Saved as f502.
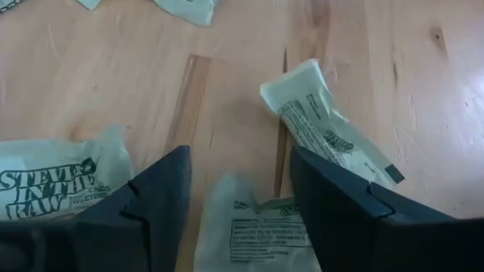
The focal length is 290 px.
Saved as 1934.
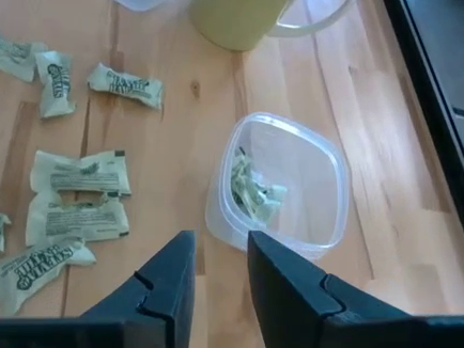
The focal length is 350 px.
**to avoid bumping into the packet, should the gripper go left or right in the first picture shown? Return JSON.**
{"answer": "right"}

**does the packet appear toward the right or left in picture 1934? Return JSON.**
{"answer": "left"}

